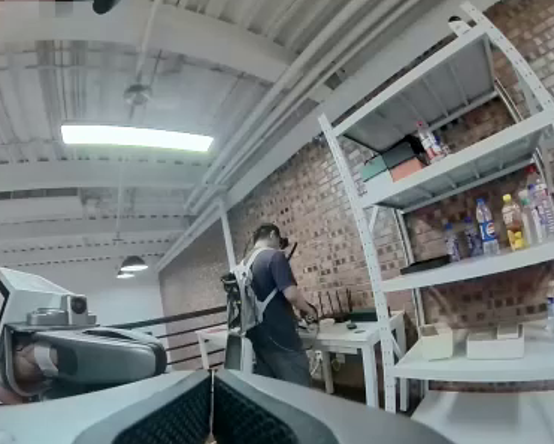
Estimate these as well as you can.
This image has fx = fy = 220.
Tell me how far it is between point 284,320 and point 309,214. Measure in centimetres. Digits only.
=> 136.4
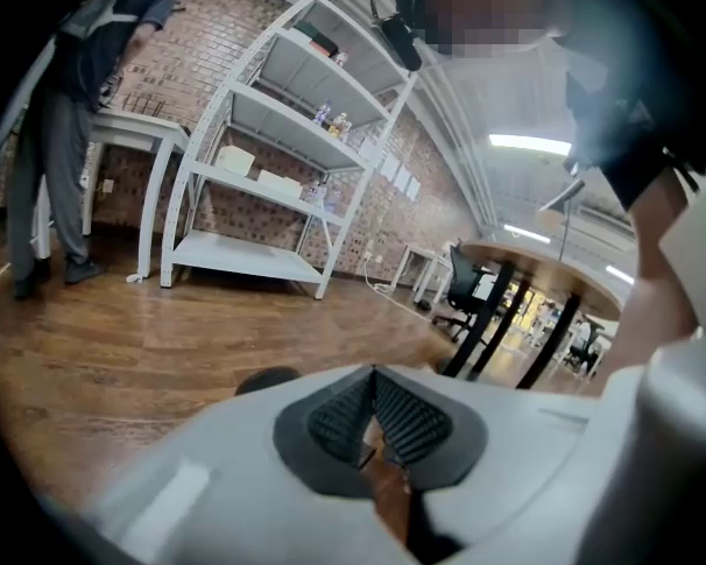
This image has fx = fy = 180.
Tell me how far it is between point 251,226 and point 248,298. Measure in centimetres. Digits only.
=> 79.6
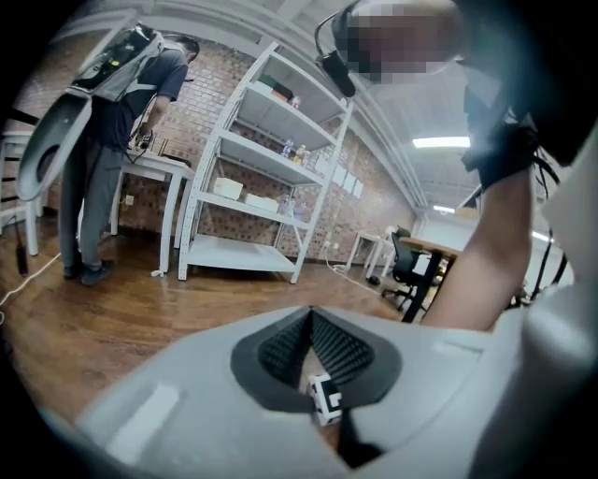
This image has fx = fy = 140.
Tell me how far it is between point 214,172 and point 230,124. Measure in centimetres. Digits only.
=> 57.4
